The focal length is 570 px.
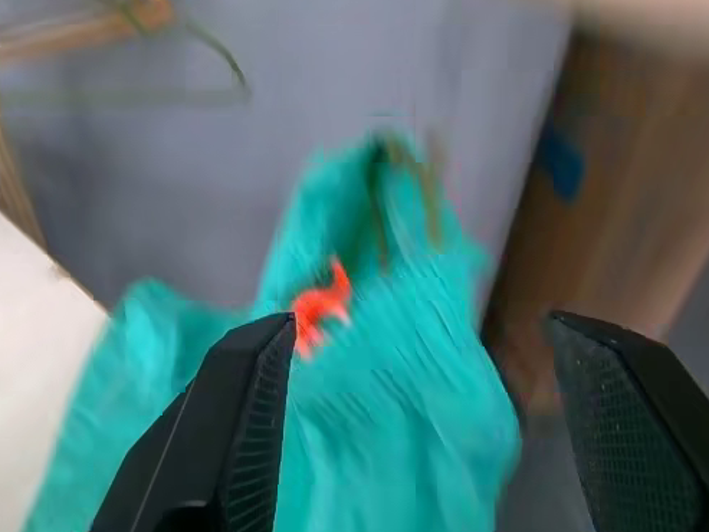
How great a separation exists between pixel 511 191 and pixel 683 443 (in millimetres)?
861

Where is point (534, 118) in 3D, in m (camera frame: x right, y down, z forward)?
(0.269, -0.221, 0.846)

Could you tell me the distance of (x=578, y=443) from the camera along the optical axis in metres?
0.095

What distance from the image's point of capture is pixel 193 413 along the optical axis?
0.231 ft

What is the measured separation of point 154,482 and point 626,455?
0.060 m

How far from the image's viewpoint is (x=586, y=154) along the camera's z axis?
2.780 ft

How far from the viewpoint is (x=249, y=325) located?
9.4cm

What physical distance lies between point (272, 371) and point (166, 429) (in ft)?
0.067

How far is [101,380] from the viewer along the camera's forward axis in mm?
346

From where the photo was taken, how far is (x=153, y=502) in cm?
6.0

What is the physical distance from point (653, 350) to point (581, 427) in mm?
20

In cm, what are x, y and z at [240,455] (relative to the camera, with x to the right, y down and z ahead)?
(-1.4, 2.3, 6.8)

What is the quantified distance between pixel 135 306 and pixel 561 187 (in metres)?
0.692

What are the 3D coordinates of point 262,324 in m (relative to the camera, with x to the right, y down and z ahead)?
(-0.015, 0.010, 0.095)

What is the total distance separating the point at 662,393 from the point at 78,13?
0.551 meters

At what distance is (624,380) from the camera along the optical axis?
0.076m

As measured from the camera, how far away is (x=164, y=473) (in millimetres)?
63

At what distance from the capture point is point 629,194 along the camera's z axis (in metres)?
0.831
